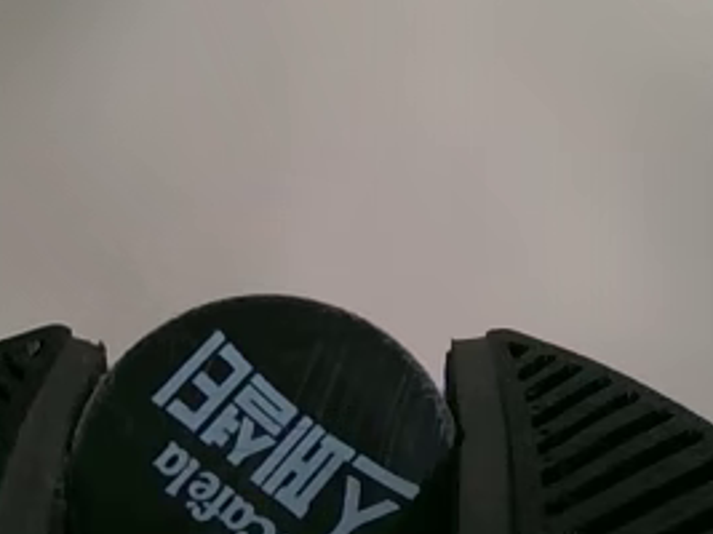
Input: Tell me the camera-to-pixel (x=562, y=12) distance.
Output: 44.7 cm
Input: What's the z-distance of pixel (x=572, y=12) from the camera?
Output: 44.8 cm
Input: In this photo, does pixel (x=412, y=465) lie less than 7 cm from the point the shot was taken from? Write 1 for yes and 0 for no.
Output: 0
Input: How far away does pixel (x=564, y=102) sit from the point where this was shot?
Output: 42.2 cm
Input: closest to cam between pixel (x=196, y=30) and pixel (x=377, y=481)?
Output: Pixel (x=377, y=481)
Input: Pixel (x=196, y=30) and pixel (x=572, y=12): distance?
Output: 16.1 cm
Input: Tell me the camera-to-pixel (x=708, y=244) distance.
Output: 39.5 cm
